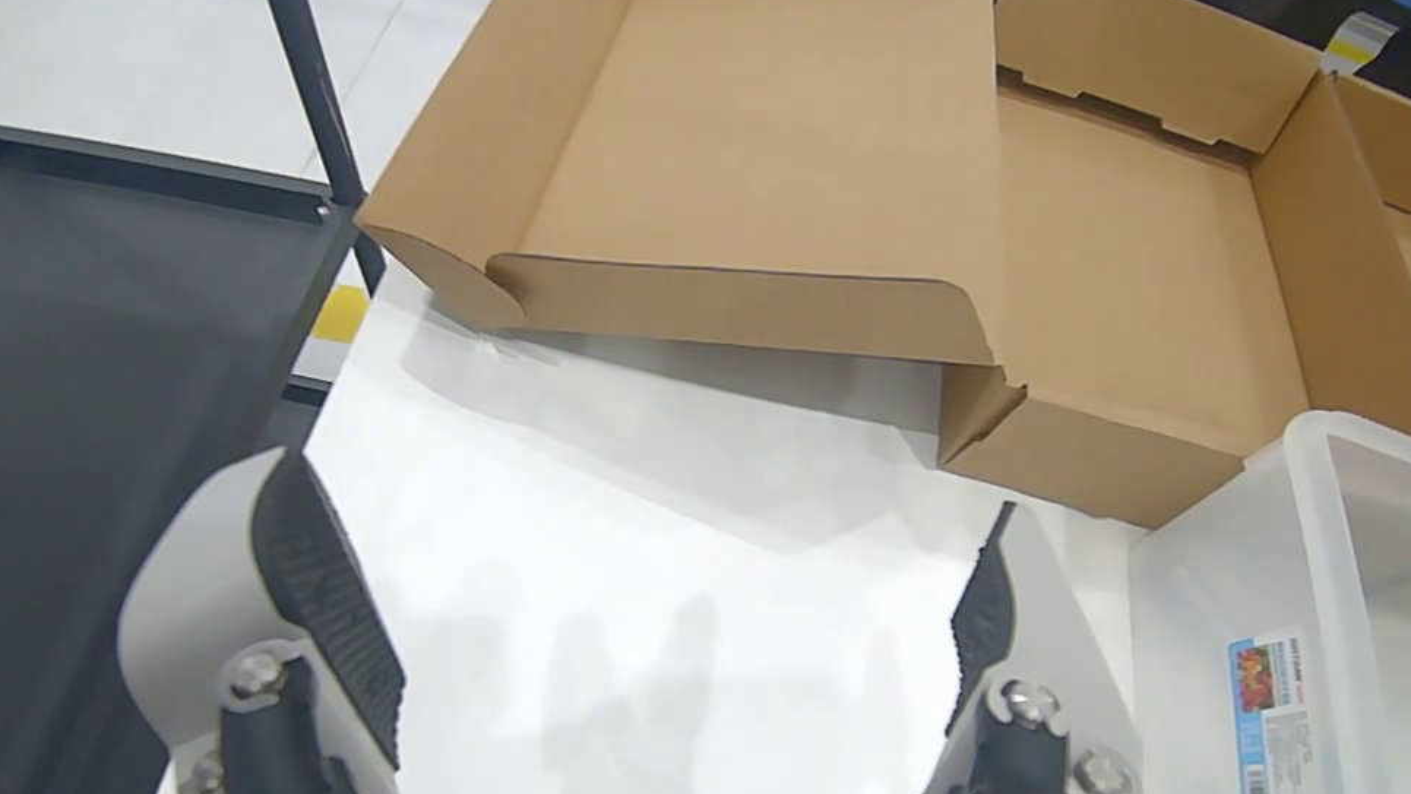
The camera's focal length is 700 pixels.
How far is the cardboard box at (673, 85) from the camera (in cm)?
31.4
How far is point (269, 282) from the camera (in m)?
0.511
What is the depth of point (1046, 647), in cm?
9.3
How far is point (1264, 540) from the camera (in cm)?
22.3
